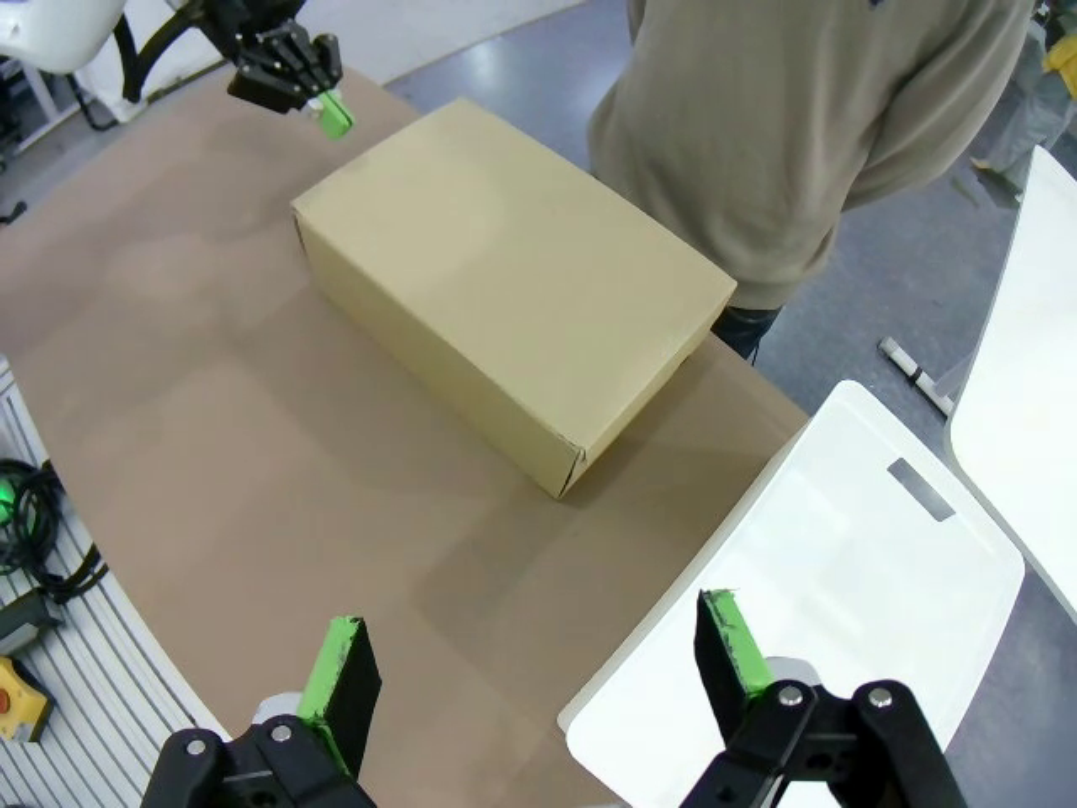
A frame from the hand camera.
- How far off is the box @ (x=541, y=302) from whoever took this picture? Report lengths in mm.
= 462
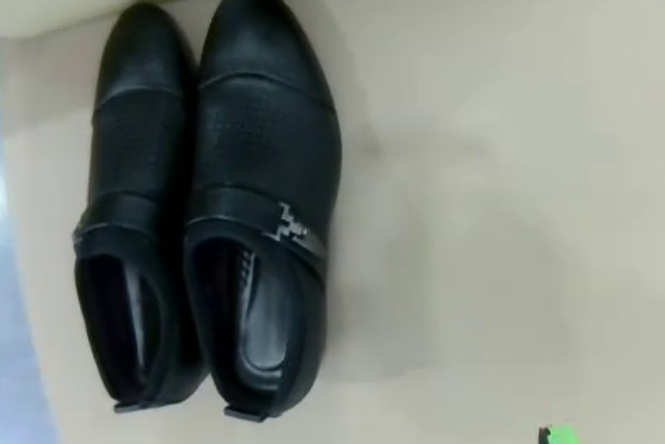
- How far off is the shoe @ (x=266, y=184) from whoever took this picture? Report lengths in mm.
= 347
